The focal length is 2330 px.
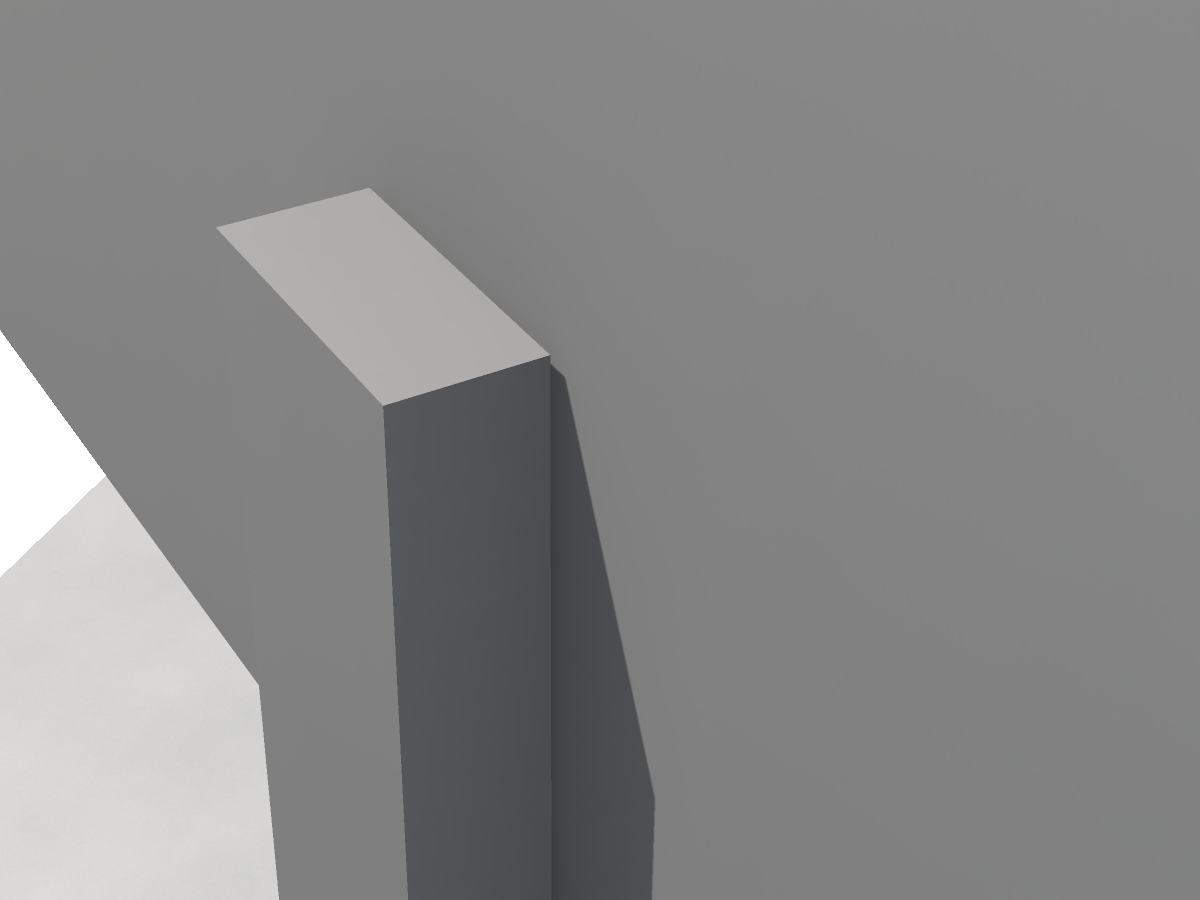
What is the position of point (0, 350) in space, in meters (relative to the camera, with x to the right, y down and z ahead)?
(-0.600, -0.100, 2.332)

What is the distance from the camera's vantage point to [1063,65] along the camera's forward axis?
20.7cm

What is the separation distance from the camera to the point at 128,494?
1.761 feet

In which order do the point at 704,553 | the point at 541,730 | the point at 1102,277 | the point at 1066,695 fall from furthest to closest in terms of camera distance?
1. the point at 541,730
2. the point at 704,553
3. the point at 1066,695
4. the point at 1102,277

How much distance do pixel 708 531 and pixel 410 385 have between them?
0.149ft

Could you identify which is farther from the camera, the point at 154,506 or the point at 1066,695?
the point at 154,506

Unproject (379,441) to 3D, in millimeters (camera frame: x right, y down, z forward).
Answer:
(-29, -1, 308)

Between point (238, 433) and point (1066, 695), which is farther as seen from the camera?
point (238, 433)

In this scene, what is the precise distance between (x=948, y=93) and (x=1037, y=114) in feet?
0.043

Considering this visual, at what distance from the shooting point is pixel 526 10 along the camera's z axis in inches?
11.57

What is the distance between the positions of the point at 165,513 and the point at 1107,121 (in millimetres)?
342

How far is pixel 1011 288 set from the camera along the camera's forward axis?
0.223 metres

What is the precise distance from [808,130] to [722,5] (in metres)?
0.019

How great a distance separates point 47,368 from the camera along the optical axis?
0.570m

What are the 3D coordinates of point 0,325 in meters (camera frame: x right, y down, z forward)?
(-0.155, -0.032, 0.602)

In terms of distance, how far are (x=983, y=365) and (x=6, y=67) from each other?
0.348 meters

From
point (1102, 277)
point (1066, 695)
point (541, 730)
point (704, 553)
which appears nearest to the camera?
point (1102, 277)

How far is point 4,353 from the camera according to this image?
232.8 centimetres

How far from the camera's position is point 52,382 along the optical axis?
57.0cm

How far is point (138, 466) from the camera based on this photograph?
0.522 metres

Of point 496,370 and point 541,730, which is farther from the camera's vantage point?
point 541,730

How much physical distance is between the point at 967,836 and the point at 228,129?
0.206m

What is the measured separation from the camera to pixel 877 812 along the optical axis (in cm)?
27.4
